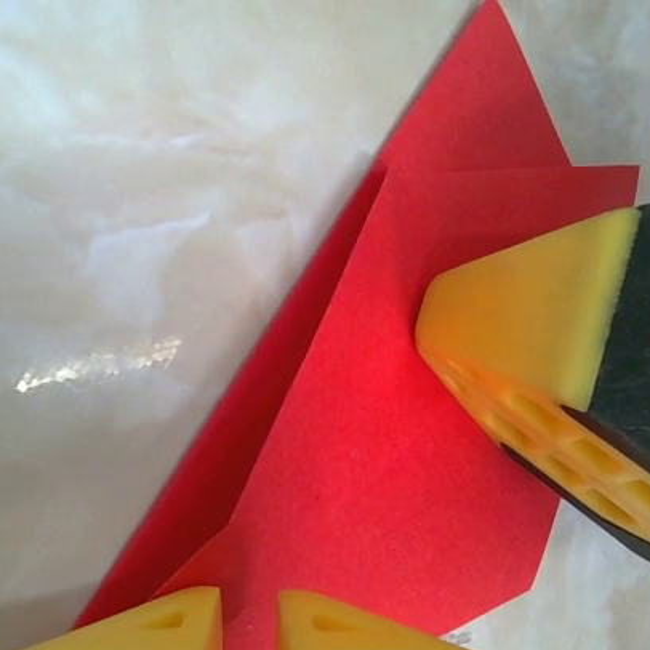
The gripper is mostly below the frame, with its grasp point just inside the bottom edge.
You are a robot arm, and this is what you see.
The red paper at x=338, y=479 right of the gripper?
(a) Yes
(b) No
(a)

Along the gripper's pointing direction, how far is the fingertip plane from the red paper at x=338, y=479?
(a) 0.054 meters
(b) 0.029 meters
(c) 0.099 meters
(b)

